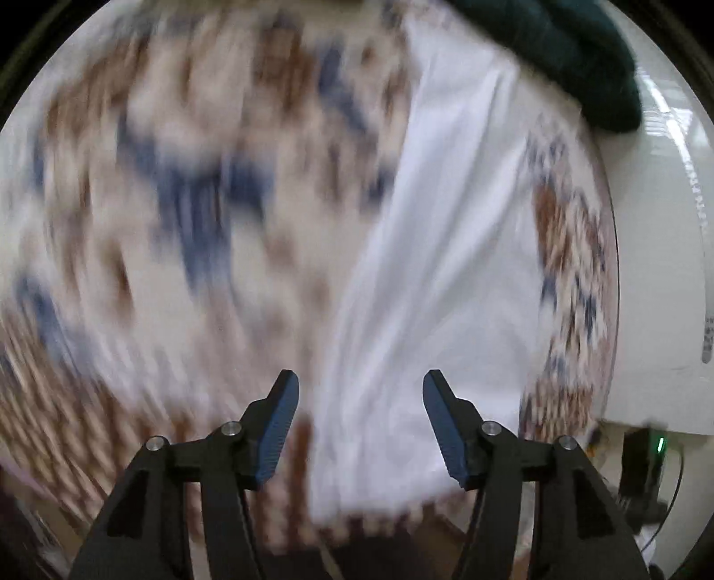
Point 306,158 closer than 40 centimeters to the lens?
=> yes
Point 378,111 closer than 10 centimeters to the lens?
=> no
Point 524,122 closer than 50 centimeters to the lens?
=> yes
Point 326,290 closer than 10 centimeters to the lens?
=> no
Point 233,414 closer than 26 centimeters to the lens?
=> yes
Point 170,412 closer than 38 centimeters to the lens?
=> yes
